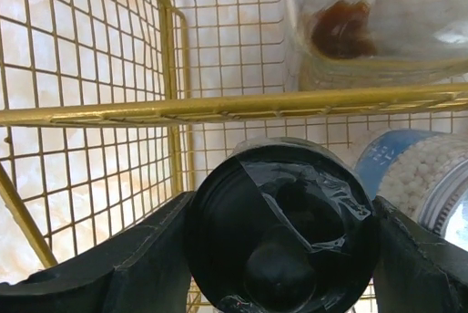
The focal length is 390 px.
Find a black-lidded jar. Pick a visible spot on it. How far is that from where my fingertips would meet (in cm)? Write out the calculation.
Where the fingertips would meet: pixel (280, 206), depth ≈ 14.9 cm
Black-lidded jar: pixel (283, 223), depth ≈ 12.0 cm
Ahead = object depth - fingertip depth = 12.0 - 14.9 = -2.9 cm
Right of the fingertips ≈ 0.1 cm
Down from the fingertips ≈ 0.1 cm
Straight-line distance = sqrt(ahead^2 + right^2 + down^2) = sqrt((-2.9)^2 + 0.1^2 + 0.1^2) = 2.9 cm
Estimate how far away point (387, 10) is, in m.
0.264
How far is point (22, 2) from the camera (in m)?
0.285
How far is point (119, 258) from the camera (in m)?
0.086
